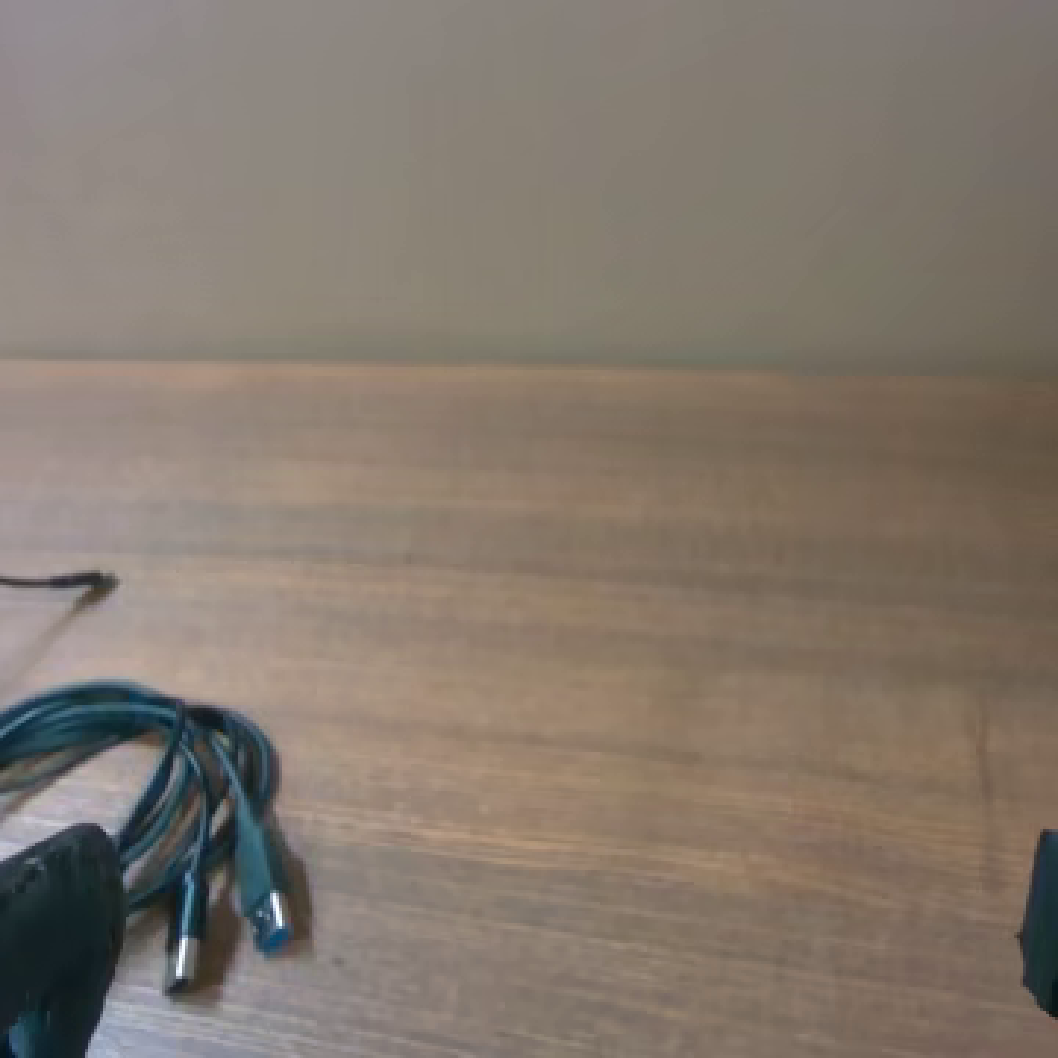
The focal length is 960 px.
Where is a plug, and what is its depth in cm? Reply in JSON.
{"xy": [263, 880], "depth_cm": 28.3}
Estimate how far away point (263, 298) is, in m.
0.644
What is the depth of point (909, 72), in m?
0.510
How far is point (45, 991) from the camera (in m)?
0.081
